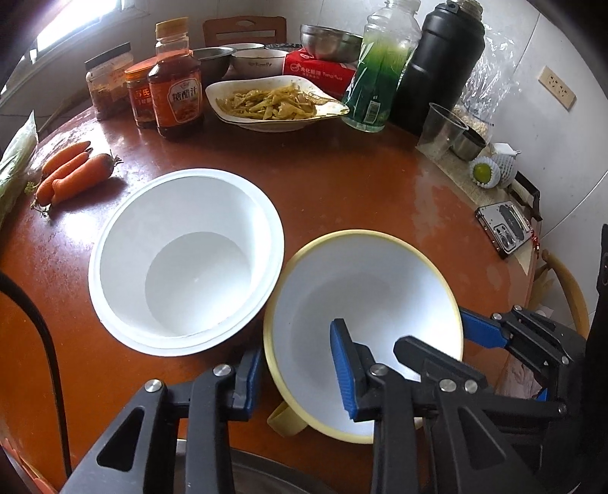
farther one between the surface at [194, 362] and the surface at [348, 90] ... surface at [348, 90]
the surface at [348, 90] → the surface at [497, 329] length (inches) ... 12
the surface at [441, 91] depth value (inches) ... 9
the surface at [293, 345] depth from viewpoint (inches) ... 5
the surface at [293, 345] ↔ the surface at [165, 307] distance (inches) ... 3
deeper of the surface at [497, 329] and the surface at [156, 294] ... surface at [156, 294]
distance camera to the surface at [165, 307] (inches) ... 5
